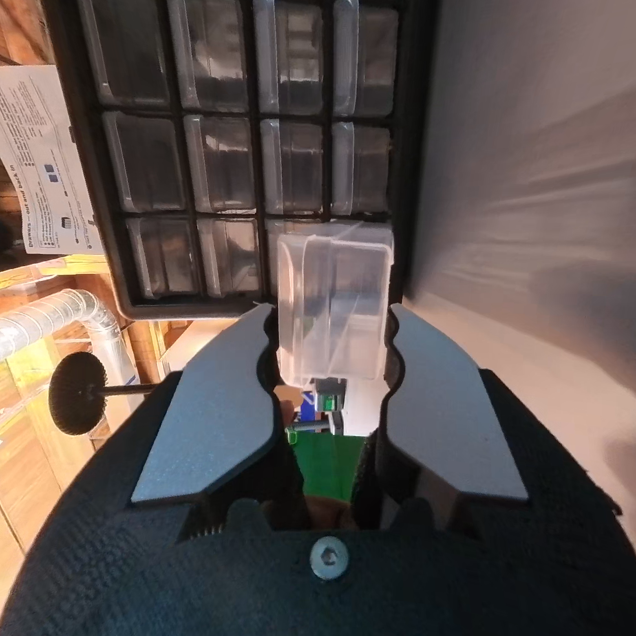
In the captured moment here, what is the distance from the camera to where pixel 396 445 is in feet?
0.225

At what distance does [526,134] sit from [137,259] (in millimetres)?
239

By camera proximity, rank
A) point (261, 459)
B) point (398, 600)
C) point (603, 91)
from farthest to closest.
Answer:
point (603, 91) > point (261, 459) > point (398, 600)

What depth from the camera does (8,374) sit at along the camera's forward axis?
10.112 ft

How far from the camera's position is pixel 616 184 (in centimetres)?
8.4

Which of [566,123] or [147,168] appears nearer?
[566,123]

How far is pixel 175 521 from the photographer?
57mm

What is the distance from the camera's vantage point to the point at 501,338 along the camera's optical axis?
13.4 centimetres

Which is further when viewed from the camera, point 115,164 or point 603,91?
point 115,164

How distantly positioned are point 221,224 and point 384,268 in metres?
0.161

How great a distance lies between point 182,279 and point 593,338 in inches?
9.46

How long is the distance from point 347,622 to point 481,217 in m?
0.155

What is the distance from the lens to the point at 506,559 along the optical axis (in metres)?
0.046

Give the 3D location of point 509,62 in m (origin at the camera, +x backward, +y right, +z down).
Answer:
(-0.129, 0.075, -0.099)

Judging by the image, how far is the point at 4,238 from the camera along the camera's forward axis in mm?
2489

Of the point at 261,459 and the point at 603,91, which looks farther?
the point at 603,91

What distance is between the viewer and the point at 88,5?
186 millimetres

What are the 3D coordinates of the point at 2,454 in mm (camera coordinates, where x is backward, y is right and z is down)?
(-2962, -2752, 1211)

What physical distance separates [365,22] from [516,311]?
196 millimetres

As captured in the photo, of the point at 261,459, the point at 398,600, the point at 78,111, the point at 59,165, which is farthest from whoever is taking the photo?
the point at 59,165

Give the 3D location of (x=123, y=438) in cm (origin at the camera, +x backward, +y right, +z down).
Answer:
(-7.4, -4.3, 2.7)

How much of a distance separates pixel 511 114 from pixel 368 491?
15.3 cm

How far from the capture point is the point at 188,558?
49 mm
